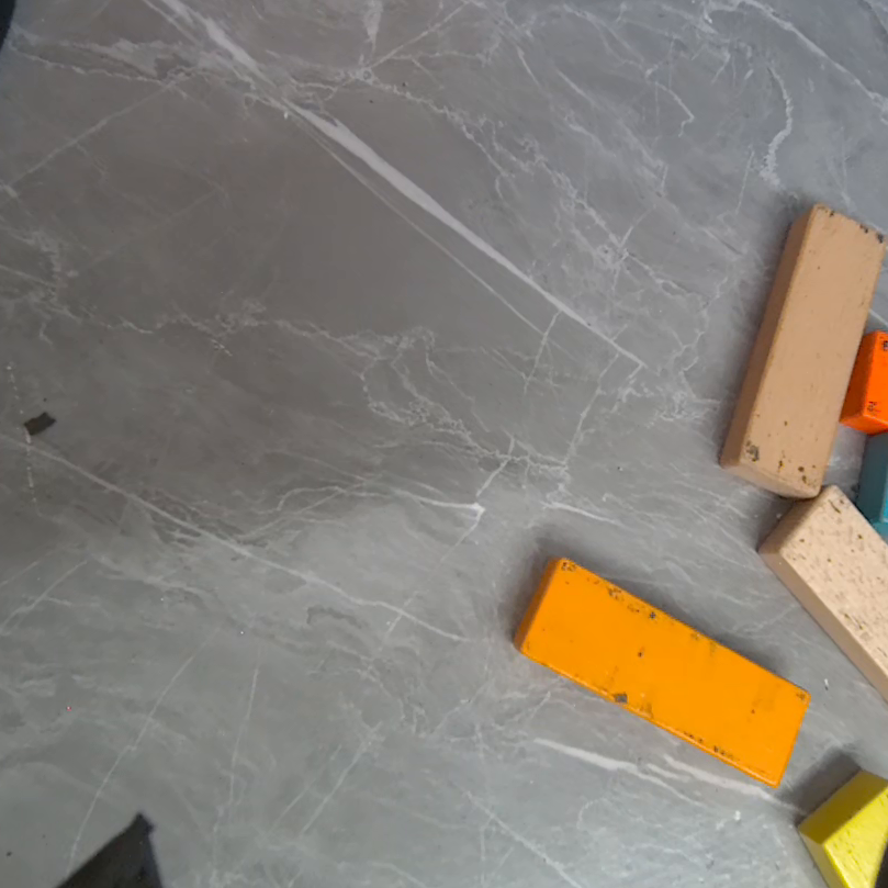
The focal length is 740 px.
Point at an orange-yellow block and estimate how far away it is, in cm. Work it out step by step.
Position in the image: (595, 634)
Edge pixels: (533, 600), (795, 740)
Apparent size = √((795 - 533)² + (740 - 600)²) = 297 px
Real size ≈ 8.7 cm
Distance from the camera = focal length × real size / apparent size = 740 × 8.7 / 297 = 21.7 cm
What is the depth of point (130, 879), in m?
0.086
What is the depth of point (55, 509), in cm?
20.0
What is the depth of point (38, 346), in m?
0.205
